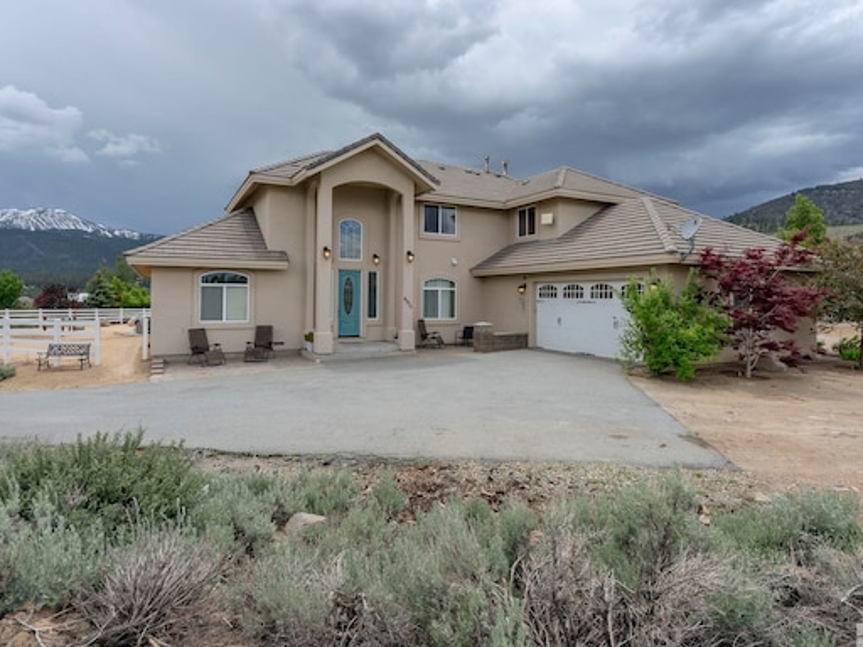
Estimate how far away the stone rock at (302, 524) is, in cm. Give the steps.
Edges: (284, 531), (324, 516)
Physical size ≈ 36.7 cm
Size in pixels = √((324 - 284)² + (531 - 516)²) = 43 px
Focal length ≈ 490 px
Depth = focal length · physical size / size in pixels = 490 · 36.7 / 43 = 418.2 cm
